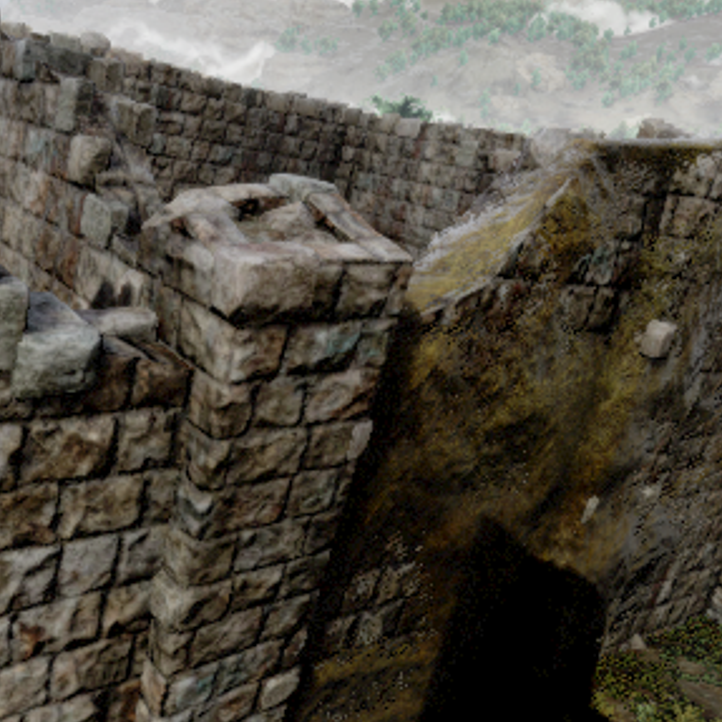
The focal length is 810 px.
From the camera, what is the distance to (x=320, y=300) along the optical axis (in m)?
4.86

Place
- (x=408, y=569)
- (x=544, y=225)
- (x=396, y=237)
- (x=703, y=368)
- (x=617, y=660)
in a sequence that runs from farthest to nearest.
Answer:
(x=396, y=237), (x=617, y=660), (x=703, y=368), (x=408, y=569), (x=544, y=225)

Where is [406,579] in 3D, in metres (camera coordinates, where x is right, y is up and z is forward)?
(0.35, -1.93, 7.27)

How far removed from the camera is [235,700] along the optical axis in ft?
19.3

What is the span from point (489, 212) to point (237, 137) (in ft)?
33.7

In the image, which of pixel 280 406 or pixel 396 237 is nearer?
pixel 280 406

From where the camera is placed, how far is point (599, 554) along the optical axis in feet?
29.2

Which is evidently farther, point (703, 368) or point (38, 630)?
point (703, 368)

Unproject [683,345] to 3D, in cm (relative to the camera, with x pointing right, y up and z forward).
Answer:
(298, 14, 845)

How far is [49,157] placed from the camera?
288 inches

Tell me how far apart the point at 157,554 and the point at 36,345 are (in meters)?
1.83

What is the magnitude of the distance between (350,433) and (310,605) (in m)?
1.45

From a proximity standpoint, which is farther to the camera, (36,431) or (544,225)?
(544,225)

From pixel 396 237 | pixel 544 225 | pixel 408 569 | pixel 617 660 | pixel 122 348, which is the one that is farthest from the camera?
pixel 396 237

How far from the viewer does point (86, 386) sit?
14.1 feet

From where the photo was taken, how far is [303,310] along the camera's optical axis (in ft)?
15.6

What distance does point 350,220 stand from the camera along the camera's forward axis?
553 cm

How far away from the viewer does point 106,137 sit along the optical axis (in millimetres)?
6965

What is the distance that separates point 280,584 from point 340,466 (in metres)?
0.97

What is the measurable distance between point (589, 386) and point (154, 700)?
494cm

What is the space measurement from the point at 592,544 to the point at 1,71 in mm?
7908

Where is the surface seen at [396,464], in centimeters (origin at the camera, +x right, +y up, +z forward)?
(23, -80, 643)

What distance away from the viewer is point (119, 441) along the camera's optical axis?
4631mm
